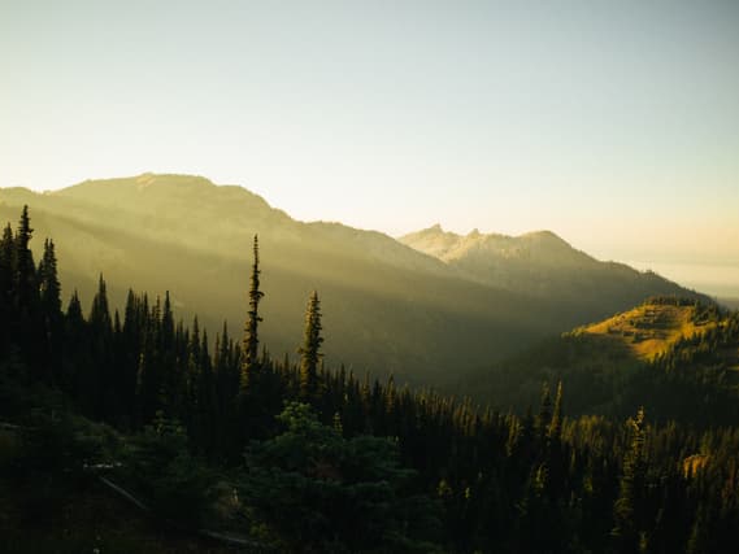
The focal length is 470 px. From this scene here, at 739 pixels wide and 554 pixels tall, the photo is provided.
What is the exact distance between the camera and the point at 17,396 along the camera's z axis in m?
35.6

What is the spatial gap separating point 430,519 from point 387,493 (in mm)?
2002

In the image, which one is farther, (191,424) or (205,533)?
(191,424)

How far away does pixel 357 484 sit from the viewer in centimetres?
1453

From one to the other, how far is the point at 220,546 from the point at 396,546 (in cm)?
826

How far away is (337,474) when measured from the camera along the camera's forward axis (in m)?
15.9

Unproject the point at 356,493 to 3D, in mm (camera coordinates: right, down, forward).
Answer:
(-417, 6807, 14690)

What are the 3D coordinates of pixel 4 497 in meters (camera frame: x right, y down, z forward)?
(-14.31, 8.67, 18.21)

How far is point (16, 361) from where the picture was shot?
53951 millimetres

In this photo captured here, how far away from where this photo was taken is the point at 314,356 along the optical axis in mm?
51788

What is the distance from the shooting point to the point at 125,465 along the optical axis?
22.0m

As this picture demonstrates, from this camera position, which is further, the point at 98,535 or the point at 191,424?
the point at 191,424

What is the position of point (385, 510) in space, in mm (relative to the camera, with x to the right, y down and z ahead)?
(494, 7604, 15240)

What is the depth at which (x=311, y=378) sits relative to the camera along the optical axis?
51373 mm

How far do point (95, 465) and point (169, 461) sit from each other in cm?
482

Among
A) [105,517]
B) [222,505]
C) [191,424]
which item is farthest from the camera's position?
[191,424]

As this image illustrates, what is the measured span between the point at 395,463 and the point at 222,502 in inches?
807

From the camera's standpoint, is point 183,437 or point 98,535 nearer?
point 98,535

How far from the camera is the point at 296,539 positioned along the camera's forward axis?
15.5 meters

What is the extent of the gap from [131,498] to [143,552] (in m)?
4.43

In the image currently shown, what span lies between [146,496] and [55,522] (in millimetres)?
4102

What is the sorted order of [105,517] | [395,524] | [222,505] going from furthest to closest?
[222,505] > [105,517] > [395,524]

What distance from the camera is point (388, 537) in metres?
14.8
